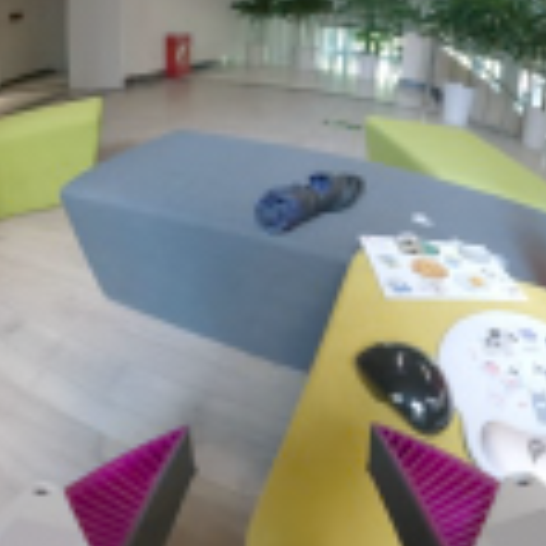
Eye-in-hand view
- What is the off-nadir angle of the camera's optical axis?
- 56 deg.
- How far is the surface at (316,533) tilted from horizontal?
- 0 deg.
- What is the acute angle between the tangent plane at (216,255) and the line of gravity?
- 11 deg.
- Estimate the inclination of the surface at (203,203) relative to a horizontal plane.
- 3 deg.
